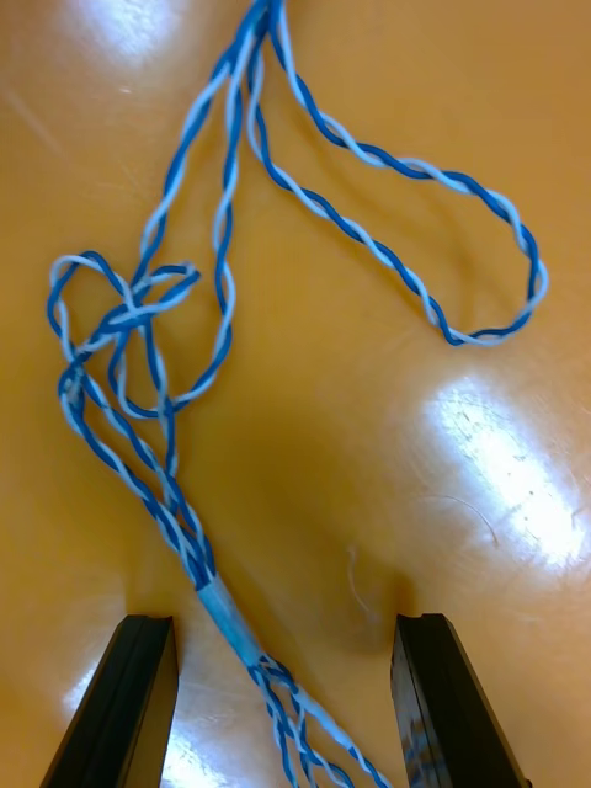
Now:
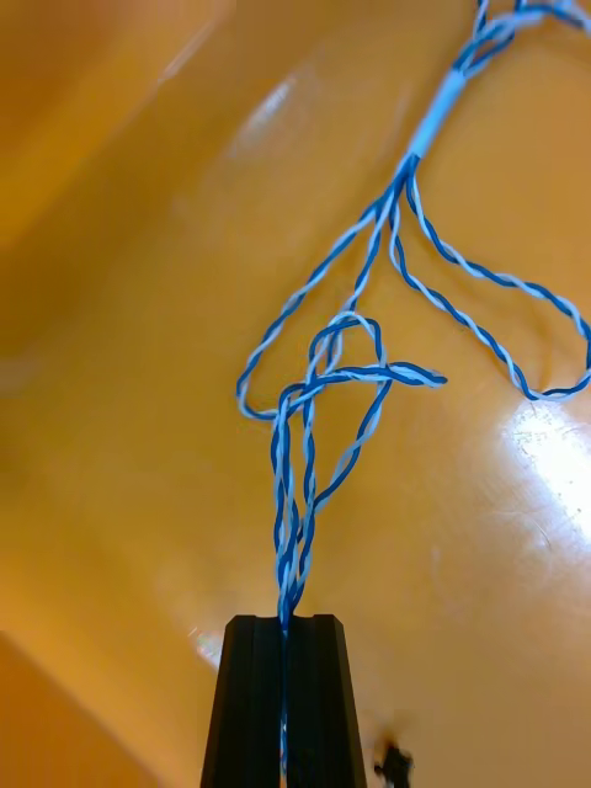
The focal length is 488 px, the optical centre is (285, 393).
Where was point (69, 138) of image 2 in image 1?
out of view
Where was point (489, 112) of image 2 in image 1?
out of view
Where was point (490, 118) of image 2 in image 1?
out of view
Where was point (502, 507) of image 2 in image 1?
[437, 494]
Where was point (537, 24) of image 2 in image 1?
out of view
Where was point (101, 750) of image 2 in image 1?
out of view
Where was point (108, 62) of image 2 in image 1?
out of view
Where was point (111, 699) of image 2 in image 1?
out of view
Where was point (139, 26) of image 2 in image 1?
out of view
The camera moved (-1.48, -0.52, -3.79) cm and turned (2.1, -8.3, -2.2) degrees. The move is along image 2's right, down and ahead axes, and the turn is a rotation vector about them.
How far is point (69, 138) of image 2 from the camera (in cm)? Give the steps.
Same point in image 1: out of view, so can't triangulate
Estimated depth ~ 11.8 cm
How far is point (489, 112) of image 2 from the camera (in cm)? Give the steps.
Same point in image 1: out of view, so can't triangulate
Estimated depth ~ 11.1 cm
